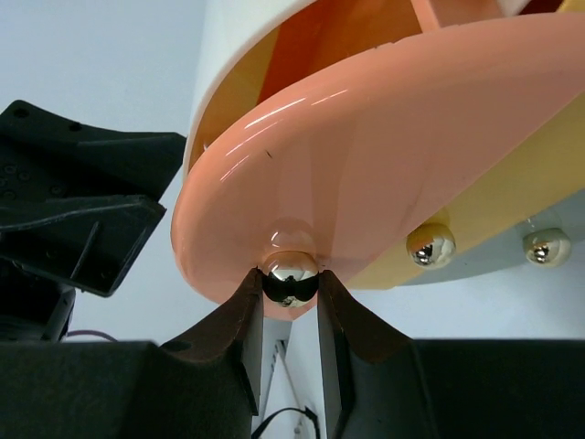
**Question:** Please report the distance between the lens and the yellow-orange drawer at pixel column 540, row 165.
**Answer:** Roughly 5.1 in

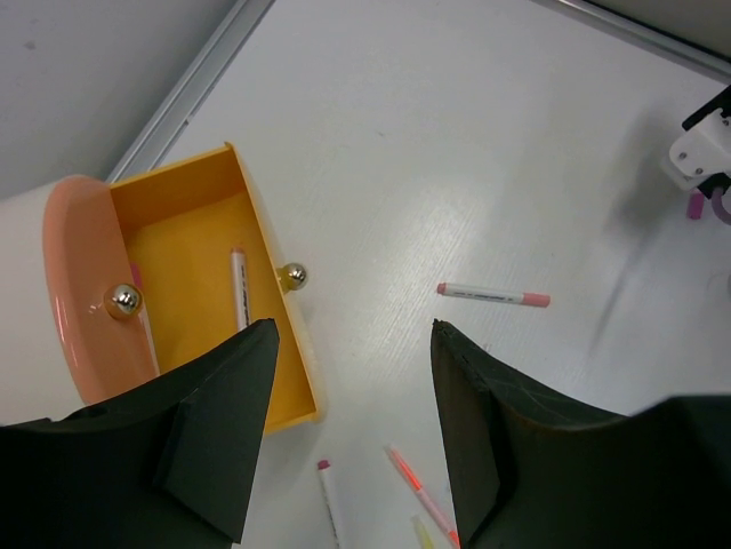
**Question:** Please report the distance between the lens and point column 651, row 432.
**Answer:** Roughly 1.5 in

